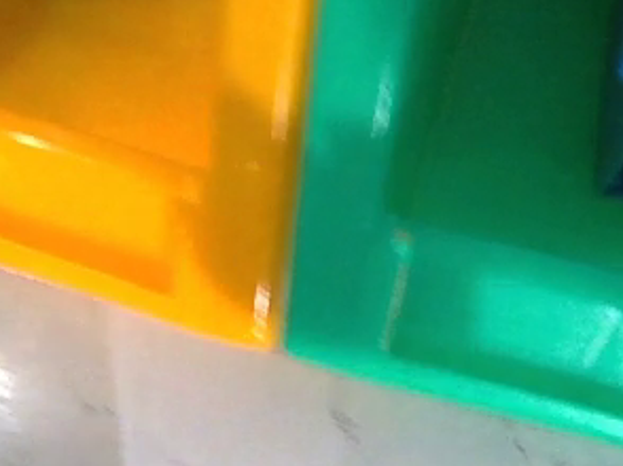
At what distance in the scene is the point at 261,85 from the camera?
0.100 metres

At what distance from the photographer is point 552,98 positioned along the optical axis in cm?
16.1

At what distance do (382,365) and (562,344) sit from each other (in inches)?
1.02

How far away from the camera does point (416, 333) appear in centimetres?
11.5

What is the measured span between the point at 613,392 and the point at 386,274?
0.037 meters

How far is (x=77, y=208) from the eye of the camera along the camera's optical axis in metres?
0.124

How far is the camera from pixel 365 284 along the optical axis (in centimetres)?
11.2

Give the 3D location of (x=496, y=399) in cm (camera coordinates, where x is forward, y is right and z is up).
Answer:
(11.8, 2.7, -2.4)

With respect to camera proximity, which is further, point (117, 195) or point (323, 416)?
point (323, 416)

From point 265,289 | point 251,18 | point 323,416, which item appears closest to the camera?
point 251,18

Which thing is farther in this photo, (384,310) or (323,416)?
(323,416)

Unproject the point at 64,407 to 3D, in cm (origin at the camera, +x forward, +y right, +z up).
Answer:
(15.9, -4.6, -3.3)

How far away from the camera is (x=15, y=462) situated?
158 millimetres

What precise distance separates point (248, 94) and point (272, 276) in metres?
0.027

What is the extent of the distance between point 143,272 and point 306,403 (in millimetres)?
45

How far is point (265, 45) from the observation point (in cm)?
9.7

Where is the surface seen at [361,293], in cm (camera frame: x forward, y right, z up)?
(11.3, 0.7, -0.8)

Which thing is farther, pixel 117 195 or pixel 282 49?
pixel 117 195

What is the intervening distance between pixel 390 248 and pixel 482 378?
2.5 cm

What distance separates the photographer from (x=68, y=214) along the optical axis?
0.125m

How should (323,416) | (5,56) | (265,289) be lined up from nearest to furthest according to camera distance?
(265,289) < (323,416) < (5,56)

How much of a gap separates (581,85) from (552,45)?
1.0cm

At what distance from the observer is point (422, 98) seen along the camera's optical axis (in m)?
0.124
